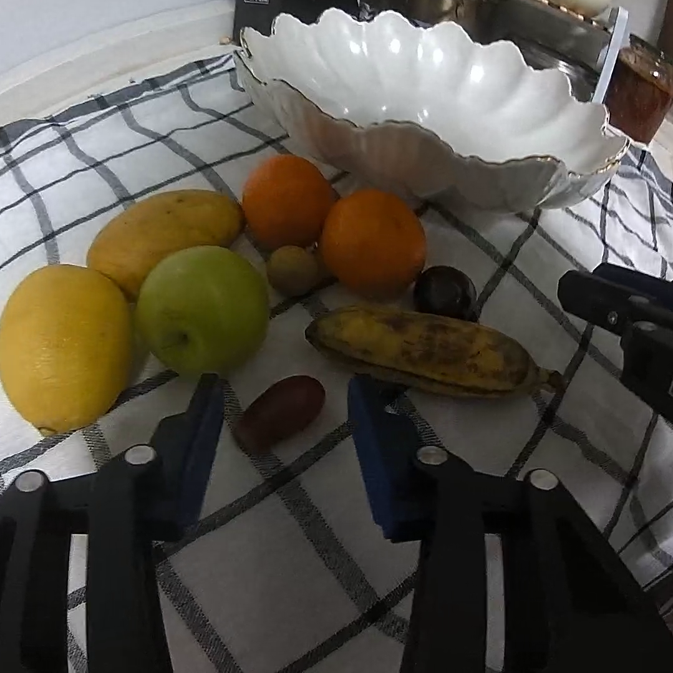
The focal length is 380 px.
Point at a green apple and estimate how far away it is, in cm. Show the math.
Pixel: (204, 299)
Edge pixels: (135, 313), (268, 306)
Size in pixels = sqrt((268 - 135)^2 + (313 - 306)^2) = 133 px
Actual size ≈ 4.7 cm
Depth = focal length * actual size / size in pixels = 380 * 4.7 / 133 = 13.4 cm
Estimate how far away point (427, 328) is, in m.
0.13
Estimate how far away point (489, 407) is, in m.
0.14
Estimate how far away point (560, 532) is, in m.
0.05
